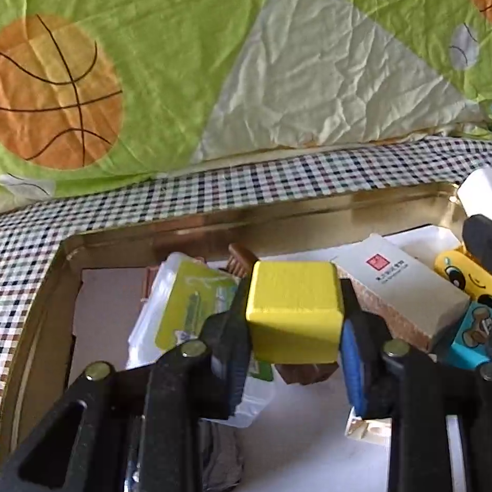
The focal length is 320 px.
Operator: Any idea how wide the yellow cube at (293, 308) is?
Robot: ~0.029 m
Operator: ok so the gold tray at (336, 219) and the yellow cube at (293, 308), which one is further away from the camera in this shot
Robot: the gold tray
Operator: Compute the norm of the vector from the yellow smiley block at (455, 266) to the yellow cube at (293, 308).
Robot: ~0.118 m
